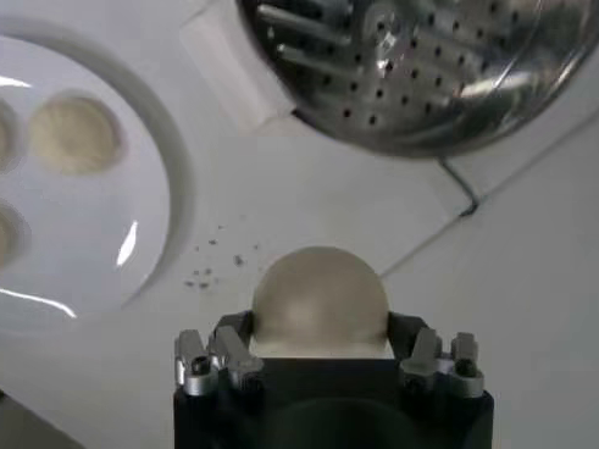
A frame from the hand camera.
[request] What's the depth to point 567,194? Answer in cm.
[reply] 58.8 cm
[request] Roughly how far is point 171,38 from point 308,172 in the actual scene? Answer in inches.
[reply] 8.5 in
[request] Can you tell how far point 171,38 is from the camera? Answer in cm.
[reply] 44.0 cm
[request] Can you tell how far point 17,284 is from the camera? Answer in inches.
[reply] 19.3 in
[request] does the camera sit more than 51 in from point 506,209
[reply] no
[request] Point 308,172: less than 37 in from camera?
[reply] yes
